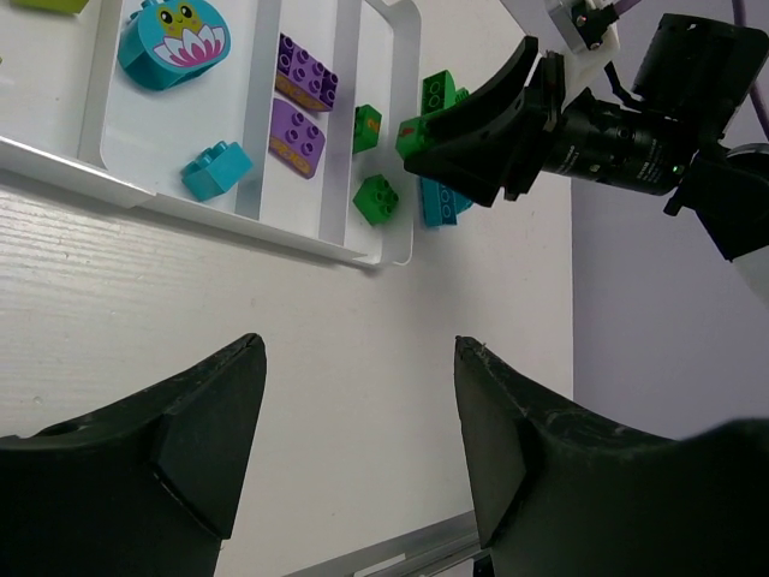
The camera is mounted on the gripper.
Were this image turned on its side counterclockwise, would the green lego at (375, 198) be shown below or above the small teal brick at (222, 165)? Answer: above
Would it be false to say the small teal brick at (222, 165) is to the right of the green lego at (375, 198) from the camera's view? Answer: yes
